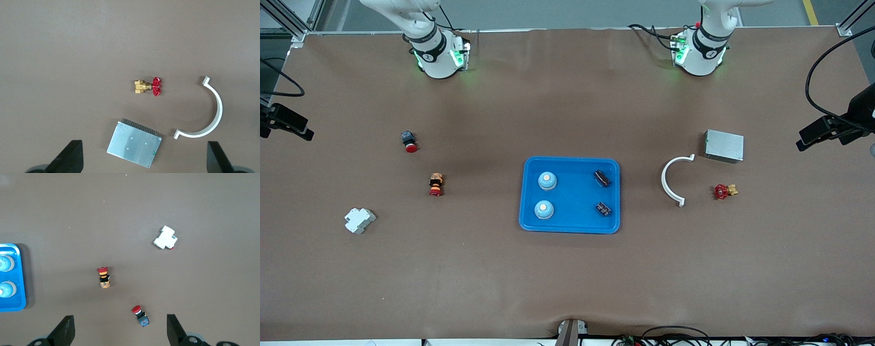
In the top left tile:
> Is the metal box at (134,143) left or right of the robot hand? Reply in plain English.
The metal box at (134,143) is positioned to the gripper's left.
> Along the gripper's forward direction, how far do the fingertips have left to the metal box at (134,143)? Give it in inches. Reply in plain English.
The axial distance from the jaws to the metal box at (134,143) is 16.0 in.
